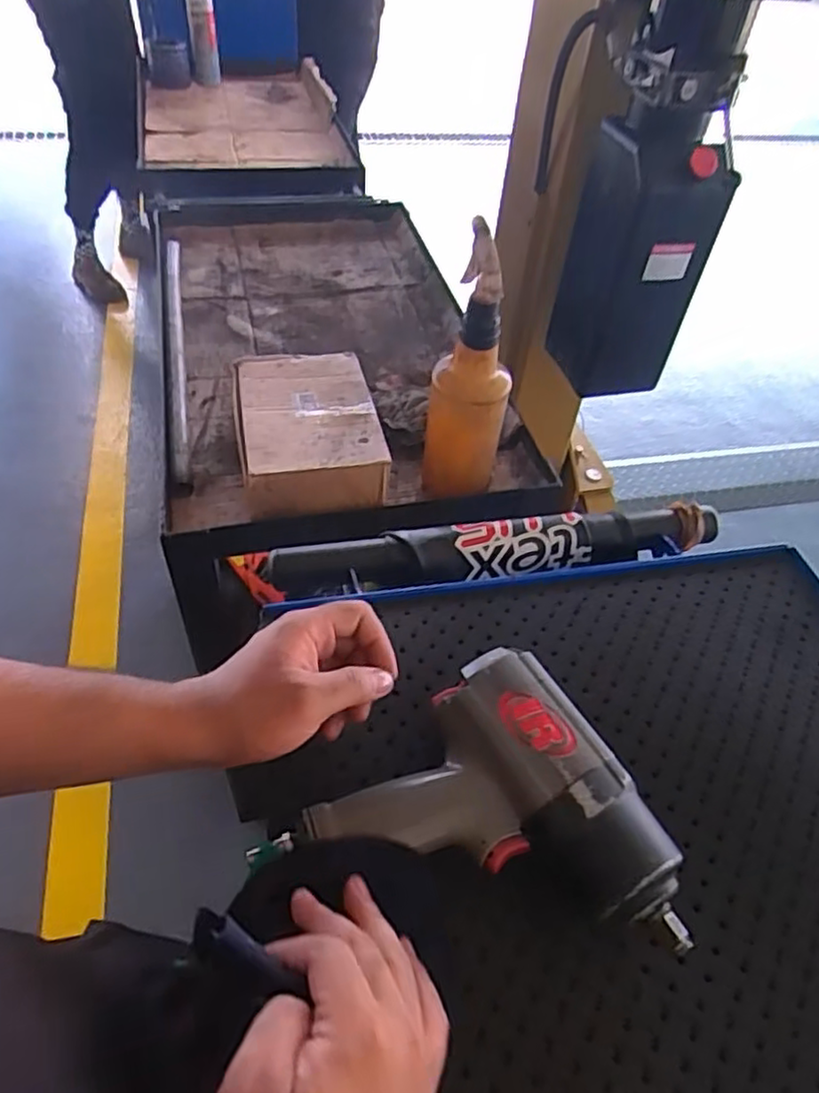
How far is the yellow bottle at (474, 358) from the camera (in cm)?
75.7
